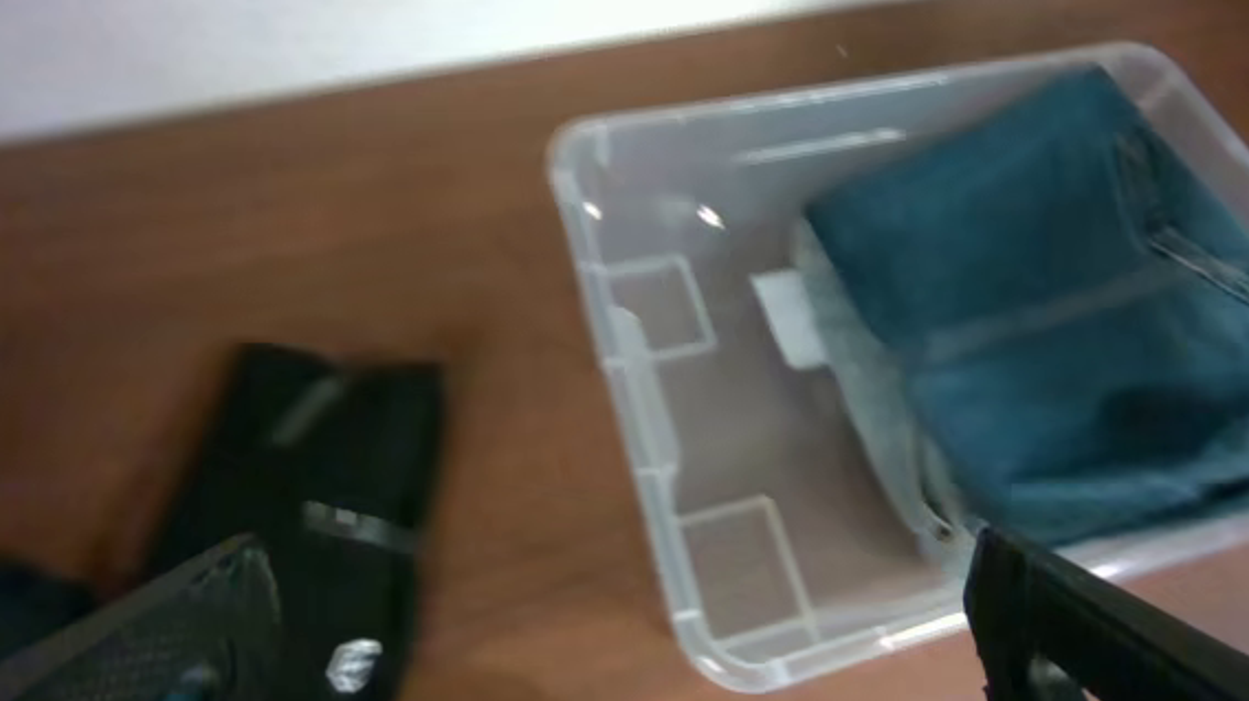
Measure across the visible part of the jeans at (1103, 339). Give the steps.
True size ≈ 23.0 cm
Edge pixels: (988, 120), (1196, 514)
Size in the image = √((1196 − 988)² + (514 − 120)²) = 446 px
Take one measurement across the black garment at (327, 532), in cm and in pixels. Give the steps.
True size ≈ 11.7 cm
Edge pixels: (173, 511), (412, 544)
Size in the image = √((412 − 173)² + (544 − 511)²) = 241 px
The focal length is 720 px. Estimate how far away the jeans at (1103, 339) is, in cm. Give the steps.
Distance = focal length × true size / size in the image = 720 × 23.0 / 446 = 37.1 cm
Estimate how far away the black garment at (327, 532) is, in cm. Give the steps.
Distance = focal length × true size / size in the image = 720 × 11.7 / 241 = 35.0 cm
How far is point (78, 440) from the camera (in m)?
0.413
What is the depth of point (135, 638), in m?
0.069
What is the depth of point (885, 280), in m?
0.405
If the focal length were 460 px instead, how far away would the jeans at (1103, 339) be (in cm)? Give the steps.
Distance = focal length × true size / size in the image = 460 × 23.0 / 446 = 23.7 cm
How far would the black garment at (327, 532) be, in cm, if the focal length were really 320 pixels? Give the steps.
Distance = focal length × true size / size in the image = 320 × 11.7 / 241 = 15.5 cm
